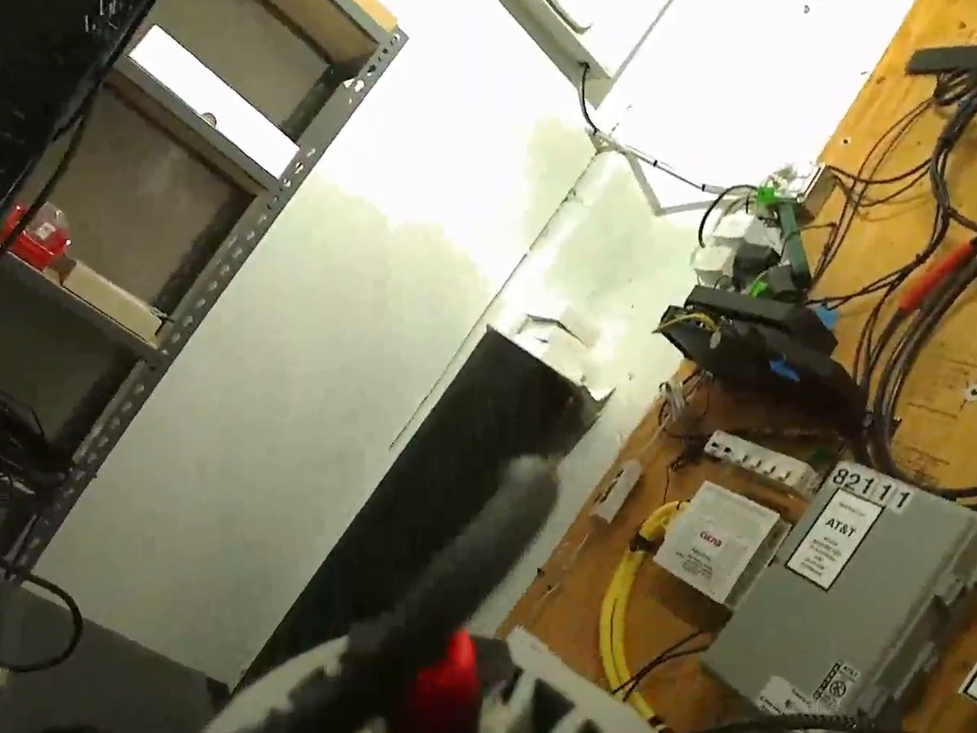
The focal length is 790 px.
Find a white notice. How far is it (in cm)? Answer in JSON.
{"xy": [847, 518], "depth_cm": 106.3}
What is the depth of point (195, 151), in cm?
157.1
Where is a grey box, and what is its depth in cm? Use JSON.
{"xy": [875, 574], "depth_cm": 99.0}
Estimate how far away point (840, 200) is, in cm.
157.0
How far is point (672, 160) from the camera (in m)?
2.037
